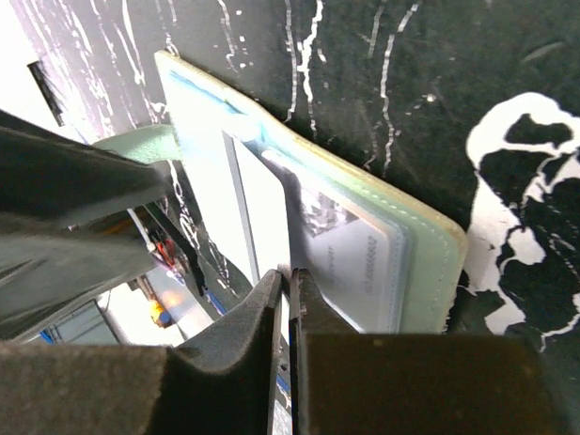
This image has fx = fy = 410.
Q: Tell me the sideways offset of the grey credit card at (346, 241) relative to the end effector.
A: 19 millimeters to the right, roughly.
